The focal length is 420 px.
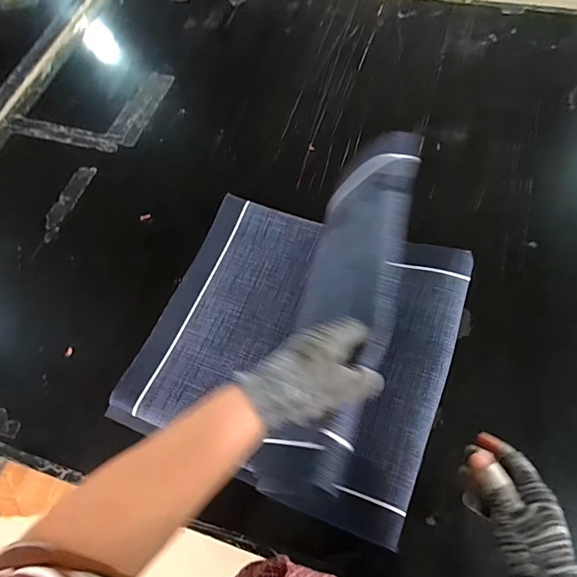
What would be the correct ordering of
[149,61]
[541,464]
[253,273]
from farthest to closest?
[149,61] > [253,273] > [541,464]

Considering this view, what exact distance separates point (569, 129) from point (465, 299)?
1.300ft

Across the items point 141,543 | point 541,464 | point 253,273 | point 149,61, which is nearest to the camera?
point 141,543

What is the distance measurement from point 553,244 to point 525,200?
92 millimetres

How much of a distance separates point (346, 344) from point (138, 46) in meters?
0.903

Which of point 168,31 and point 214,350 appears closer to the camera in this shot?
point 214,350

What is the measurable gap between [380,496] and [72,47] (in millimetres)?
1106

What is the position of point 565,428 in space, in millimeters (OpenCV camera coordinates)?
(373, 189, 563)

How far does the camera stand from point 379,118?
829 mm

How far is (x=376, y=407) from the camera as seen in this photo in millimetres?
579

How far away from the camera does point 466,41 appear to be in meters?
0.882

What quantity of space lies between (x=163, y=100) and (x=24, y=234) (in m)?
0.387

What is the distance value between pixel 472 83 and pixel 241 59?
0.464m

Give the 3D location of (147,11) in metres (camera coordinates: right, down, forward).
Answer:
(-0.327, -0.643, 1.022)

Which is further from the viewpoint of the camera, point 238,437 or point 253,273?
point 253,273

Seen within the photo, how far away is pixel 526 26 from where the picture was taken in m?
0.881

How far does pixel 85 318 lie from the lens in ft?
2.327

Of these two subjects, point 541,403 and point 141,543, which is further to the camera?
point 541,403

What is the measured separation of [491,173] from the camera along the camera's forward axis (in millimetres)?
759

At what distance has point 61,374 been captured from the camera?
2.199 feet

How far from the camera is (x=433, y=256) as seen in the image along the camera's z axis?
0.649 m

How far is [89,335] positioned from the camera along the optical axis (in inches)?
27.47

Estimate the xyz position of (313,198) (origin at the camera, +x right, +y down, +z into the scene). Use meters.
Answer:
(0.046, -0.161, 0.779)
